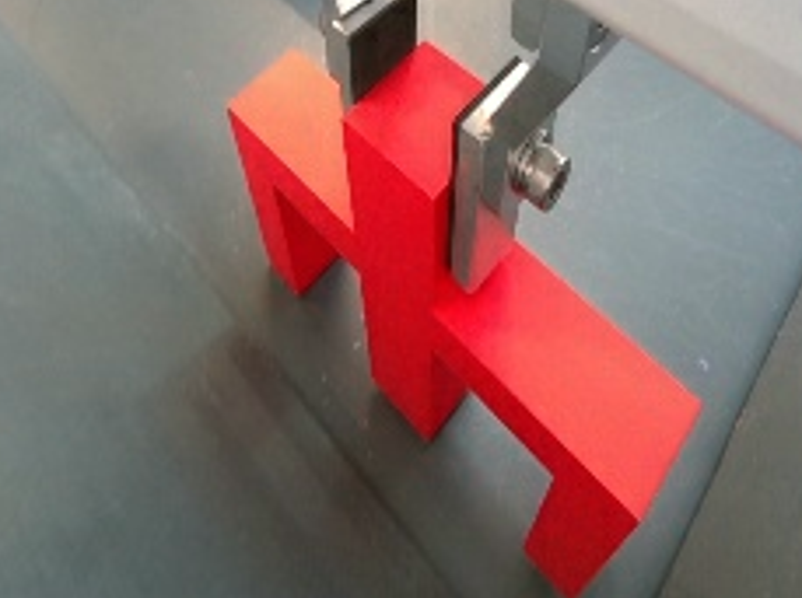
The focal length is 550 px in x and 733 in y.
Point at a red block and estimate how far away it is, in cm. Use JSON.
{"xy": [604, 417], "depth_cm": 13.9}
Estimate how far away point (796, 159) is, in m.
0.268
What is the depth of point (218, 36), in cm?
29.7
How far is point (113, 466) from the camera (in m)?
0.176
